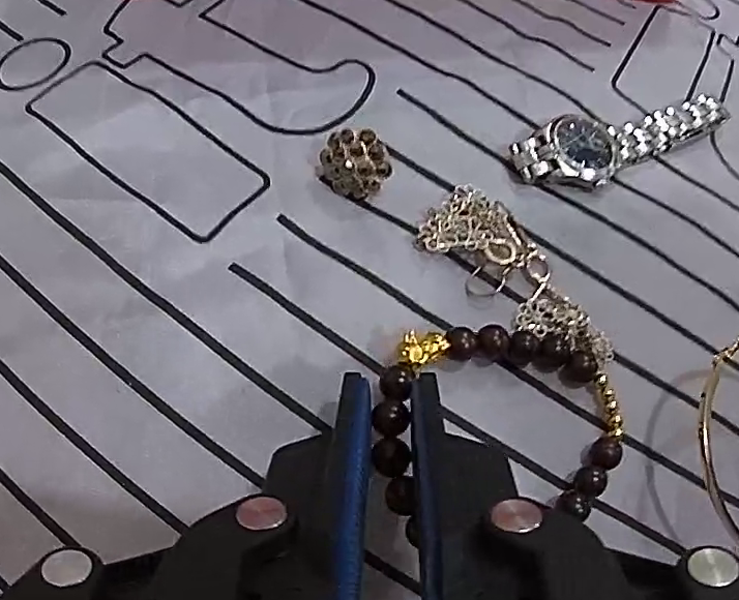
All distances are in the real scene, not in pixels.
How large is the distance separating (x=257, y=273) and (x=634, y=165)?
120 mm

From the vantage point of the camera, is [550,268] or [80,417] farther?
[550,268]

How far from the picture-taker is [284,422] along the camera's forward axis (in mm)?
136

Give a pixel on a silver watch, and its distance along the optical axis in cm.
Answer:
(594, 147), 17.6 cm

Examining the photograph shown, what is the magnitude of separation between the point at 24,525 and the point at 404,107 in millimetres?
149

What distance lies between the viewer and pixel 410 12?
199 mm

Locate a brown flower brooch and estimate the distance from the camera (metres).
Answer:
(356, 163), 0.158 metres

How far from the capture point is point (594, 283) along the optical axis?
16.1cm

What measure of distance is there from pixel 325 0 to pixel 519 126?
8.0 cm

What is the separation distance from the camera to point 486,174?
6.85 inches

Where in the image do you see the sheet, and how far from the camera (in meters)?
(731, 444), 0.144 meters

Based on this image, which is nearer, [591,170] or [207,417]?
[207,417]

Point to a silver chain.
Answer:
(470,232)

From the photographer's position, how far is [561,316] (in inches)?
6.09

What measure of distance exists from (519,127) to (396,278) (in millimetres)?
66

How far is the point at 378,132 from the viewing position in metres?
0.174

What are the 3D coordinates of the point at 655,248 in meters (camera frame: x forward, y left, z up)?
(0.169, -0.082, 0.013)

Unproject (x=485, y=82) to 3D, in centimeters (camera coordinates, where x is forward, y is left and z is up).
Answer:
(18.9, -3.7, 6.8)

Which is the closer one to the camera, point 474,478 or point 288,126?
point 474,478

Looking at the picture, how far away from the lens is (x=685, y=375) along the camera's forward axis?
0.152 metres

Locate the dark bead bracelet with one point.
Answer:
(529, 348)

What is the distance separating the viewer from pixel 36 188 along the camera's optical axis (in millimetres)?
152
